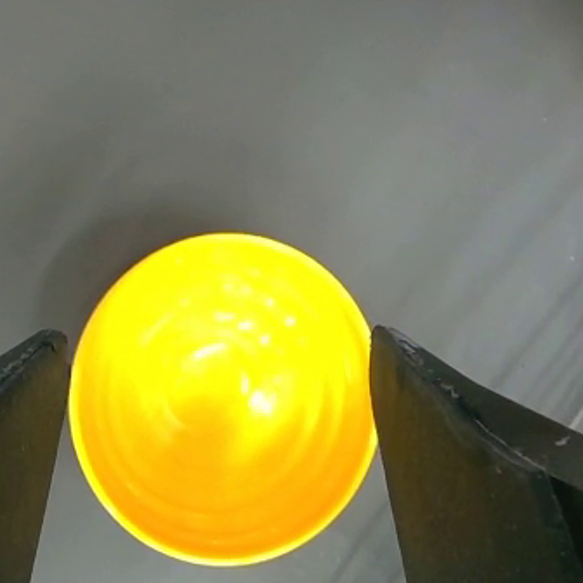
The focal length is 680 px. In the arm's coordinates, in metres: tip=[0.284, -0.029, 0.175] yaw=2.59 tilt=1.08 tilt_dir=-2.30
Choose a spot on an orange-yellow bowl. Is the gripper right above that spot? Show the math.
Orange-yellow bowl: at (221, 413)
Going straight down, the gripper lands at: (117, 361)
Error right in the image: about 0.049 m
Error up in the image: about -0.022 m
Image right, in the arm's axes = (cos(yaw), sin(yaw)) = (cos(2.59), sin(2.59)) = (-0.852, 0.524)
Image up, in the arm's axes = (-sin(yaw), cos(yaw)) = (-0.524, -0.852)
Move = error right * image right + error up * image up = 0.049 * (-0.852, 0.524) + (-0.022) * (-0.524, -0.852) = (-0.030, 0.044) m
New position = tip + move = (0.284, -0.029) + (-0.030, 0.044) = (0.254, 0.015) m
Length of the move = sqrt((-0.030)^2 + 0.044^2) = 0.053 m
Lined up (within 0.02 m)? 0.053 >= 0.02, so no
